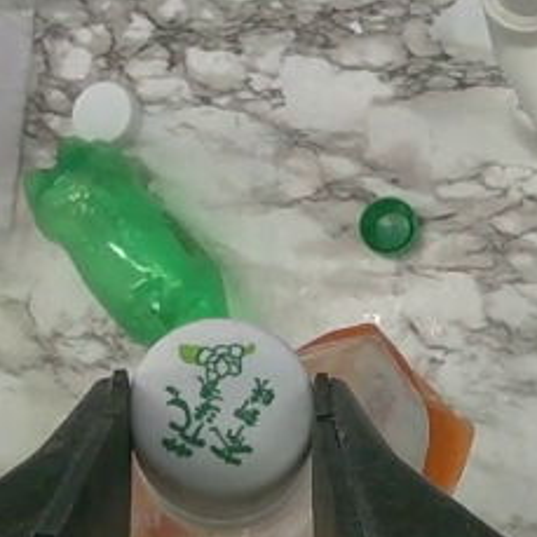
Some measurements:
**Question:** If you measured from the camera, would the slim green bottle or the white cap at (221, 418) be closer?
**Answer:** The white cap

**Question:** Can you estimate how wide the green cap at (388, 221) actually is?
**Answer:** Approximately 3.0cm

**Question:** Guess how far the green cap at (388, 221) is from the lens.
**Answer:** Approximately 47.7cm

